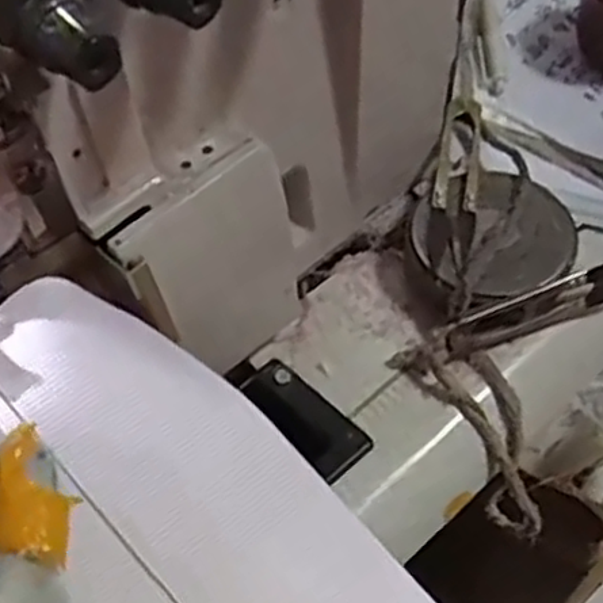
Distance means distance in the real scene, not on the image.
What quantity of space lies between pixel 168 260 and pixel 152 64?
0.213 feet

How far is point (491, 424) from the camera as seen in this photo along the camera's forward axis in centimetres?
38.6

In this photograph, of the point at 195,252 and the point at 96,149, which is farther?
the point at 195,252

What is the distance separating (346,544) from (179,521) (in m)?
0.054

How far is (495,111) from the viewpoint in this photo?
0.488 meters

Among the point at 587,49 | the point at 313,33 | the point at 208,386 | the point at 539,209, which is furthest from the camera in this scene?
the point at 587,49

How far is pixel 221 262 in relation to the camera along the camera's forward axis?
335mm

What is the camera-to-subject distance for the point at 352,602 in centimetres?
26.0

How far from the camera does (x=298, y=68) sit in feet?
1.158

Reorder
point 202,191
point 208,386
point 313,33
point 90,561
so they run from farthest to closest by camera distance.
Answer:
point 313,33, point 202,191, point 208,386, point 90,561

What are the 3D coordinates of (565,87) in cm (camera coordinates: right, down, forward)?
(14.5, -11.5, 49.8)

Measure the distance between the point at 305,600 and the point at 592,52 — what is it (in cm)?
36.7

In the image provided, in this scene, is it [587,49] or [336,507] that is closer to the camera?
[336,507]

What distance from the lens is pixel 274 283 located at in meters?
0.372

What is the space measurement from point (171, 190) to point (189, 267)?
0.096ft

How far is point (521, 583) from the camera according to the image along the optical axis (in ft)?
3.106

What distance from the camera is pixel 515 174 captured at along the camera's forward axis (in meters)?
0.432

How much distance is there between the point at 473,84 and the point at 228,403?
11.44 inches

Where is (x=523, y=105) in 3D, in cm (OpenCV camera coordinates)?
(12.0, -10.4, 48.7)

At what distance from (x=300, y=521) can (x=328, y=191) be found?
0.180 metres

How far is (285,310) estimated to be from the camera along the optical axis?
38.3 centimetres

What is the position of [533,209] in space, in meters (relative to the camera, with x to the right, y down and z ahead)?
(0.109, -0.042, 0.416)

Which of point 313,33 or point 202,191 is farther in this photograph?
point 313,33
